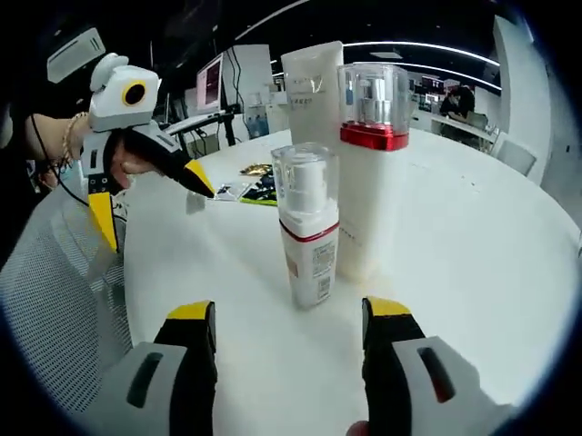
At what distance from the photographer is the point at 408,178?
1.022 ft

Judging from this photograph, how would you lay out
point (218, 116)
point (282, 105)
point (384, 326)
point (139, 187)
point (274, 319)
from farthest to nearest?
point (282, 105) > point (218, 116) > point (139, 187) > point (274, 319) > point (384, 326)

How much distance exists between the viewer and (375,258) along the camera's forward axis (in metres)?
0.140

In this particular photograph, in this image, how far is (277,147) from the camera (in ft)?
1.774

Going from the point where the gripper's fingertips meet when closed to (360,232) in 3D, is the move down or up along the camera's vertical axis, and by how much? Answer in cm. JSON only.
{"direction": "up", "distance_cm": 4.5}

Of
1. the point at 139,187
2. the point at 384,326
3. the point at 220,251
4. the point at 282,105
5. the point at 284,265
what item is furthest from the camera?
the point at 282,105

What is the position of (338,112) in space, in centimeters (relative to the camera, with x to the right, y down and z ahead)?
(3.4, -7.2, 11.2)

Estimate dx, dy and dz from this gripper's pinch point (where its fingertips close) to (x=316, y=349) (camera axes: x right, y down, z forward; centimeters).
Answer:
(1.0, 4.1, -1.1)

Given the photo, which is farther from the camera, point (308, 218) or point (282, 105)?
point (282, 105)

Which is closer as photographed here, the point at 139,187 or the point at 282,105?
the point at 139,187

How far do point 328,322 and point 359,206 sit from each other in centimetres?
9.2

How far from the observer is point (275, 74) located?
4.526m

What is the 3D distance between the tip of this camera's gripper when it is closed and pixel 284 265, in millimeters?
64

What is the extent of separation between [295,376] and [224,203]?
272mm

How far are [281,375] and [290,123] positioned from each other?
0.645ft

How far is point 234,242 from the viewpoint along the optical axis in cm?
22.5

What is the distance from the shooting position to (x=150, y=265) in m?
0.203

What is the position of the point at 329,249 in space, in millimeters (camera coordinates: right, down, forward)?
(23, 17, 106)

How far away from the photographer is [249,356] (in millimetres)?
116

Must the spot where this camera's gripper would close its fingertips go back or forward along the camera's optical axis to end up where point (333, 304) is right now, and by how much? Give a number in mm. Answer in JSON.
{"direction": "forward", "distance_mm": 19}

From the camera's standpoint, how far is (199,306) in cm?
9.5

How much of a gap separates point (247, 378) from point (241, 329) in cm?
4.4

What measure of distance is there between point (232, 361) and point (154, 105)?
259 mm

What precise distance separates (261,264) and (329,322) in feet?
0.300

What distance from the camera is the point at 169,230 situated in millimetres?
264

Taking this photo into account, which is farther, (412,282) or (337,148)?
(412,282)

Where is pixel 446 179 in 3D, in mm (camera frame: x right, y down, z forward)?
(335, -83, 299)
